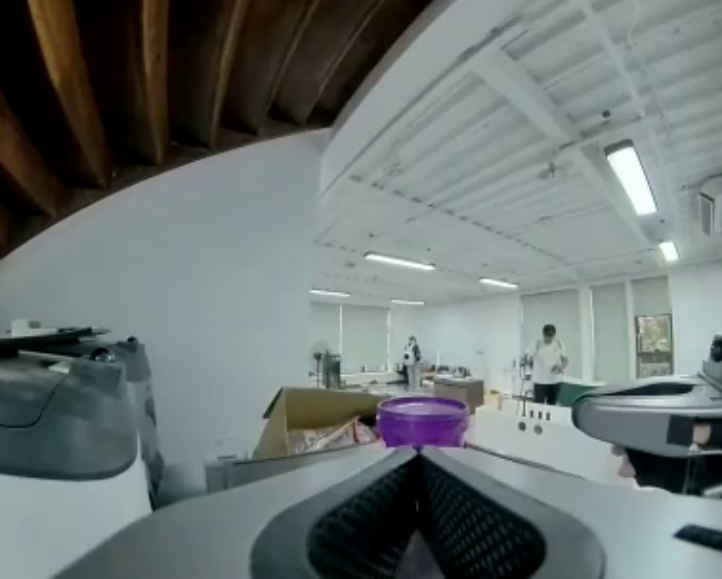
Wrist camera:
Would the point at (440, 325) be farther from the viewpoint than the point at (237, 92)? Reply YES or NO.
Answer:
YES
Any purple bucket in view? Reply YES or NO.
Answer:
YES
